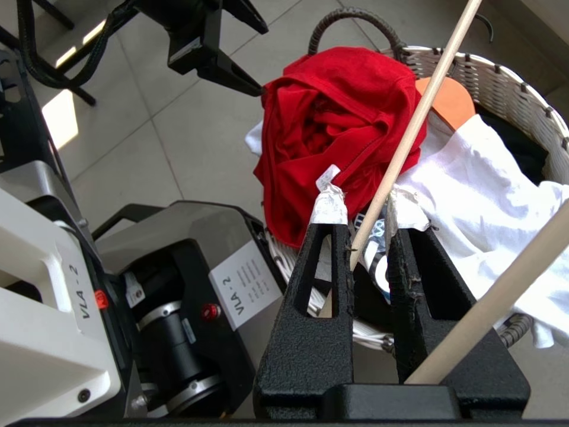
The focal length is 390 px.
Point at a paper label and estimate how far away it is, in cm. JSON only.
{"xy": [240, 276], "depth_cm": 57.8}
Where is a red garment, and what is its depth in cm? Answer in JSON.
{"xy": [341, 101], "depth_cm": 40.8}
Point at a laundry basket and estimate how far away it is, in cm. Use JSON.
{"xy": [499, 89], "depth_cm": 44.0}
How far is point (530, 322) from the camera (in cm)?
32.7
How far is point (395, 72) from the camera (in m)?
0.401
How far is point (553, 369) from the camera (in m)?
0.624
